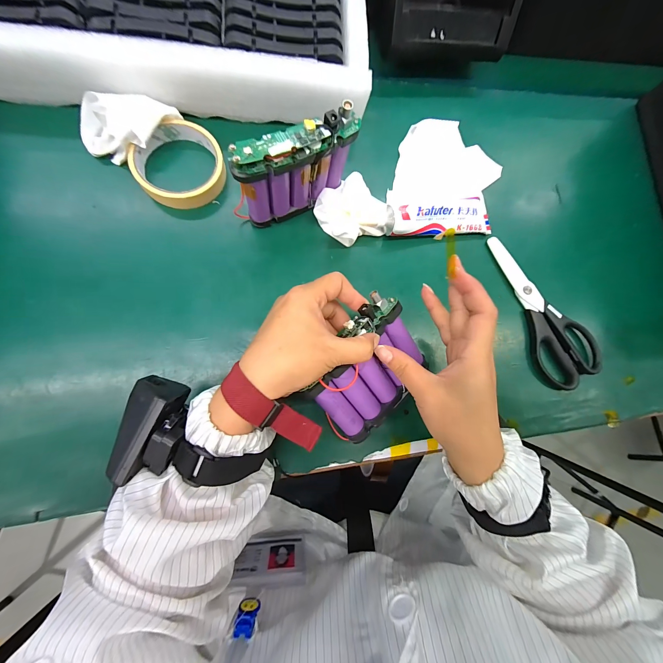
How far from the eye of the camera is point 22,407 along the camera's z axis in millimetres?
241

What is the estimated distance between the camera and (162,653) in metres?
0.181

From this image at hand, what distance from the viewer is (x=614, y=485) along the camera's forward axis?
2.432 feet

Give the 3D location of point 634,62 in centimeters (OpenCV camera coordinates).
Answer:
(43.3, -38.4, 39.8)

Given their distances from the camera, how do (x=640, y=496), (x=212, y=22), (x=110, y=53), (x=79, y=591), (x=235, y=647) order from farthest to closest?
(x=640, y=496)
(x=212, y=22)
(x=110, y=53)
(x=235, y=647)
(x=79, y=591)

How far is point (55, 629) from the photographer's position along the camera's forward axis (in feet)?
0.588

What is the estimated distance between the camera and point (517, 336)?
0.324 m

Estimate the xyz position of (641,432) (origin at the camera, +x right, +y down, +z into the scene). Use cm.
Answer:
(123.2, 40.2, 110.7)

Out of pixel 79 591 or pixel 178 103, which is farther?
pixel 178 103

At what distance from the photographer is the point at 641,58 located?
390mm

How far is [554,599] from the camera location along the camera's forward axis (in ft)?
0.696

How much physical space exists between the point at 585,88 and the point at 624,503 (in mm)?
1450

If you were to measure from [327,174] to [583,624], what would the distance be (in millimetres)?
427

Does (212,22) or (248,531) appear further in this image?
(212,22)

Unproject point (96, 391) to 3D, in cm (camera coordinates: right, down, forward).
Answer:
(-21.3, 5.4, 25.2)

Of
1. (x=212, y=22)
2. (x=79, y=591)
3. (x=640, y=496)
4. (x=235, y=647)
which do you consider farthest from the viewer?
(x=640, y=496)

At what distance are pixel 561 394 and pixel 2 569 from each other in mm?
1218

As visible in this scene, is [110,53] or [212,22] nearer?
[110,53]

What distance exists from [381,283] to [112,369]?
0.926 feet

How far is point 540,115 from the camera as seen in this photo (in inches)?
15.25

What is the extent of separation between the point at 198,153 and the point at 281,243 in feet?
0.500

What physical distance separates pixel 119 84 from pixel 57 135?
0.297ft

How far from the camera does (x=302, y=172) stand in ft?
0.831
